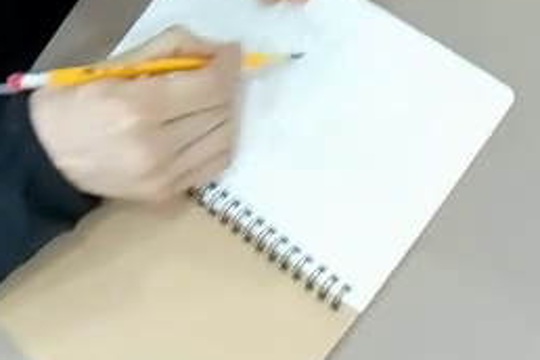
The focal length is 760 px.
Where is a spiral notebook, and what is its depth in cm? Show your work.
Pixel: (363, 130)
Edges: (214, 216), (367, 2)
Span in the image = sqrt((367 - 214)^2 + (216 - 2)^2) = 263 px
Actual span: about 14.5 cm
Depth = focal length * actual span / span in the image = 760 * 14.5 / 263 = 41.9 cm
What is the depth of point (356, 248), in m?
0.39
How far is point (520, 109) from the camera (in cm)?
38.4
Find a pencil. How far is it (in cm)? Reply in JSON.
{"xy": [107, 72], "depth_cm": 37.1}
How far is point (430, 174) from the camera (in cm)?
38.7
